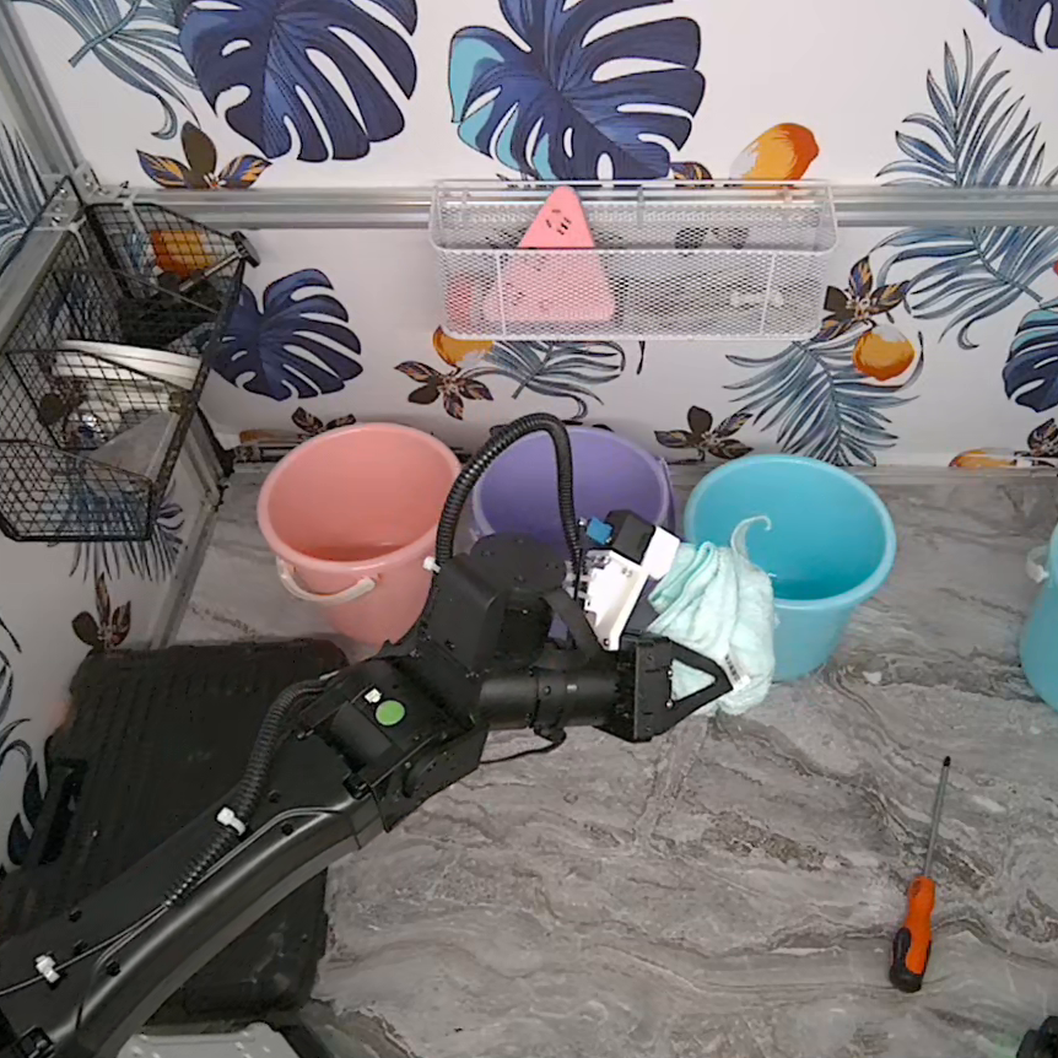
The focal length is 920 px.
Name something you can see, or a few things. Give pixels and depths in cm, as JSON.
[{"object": "black wire basket", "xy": [69, 409], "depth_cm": 85.0}, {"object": "pink triangular sponge", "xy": [554, 274], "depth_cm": 92.4}, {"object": "black ribbed case", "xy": [141, 744], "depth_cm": 89.6}, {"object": "orange handled screwdriver", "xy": [908, 964], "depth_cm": 81.9}]
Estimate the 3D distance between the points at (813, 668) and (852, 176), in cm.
52.4
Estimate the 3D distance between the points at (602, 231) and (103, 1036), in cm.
82.4
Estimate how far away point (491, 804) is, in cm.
94.3
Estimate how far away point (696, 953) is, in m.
0.85
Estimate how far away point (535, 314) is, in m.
0.92
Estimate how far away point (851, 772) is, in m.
0.97
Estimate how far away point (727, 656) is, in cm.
63.1
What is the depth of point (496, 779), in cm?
96.2
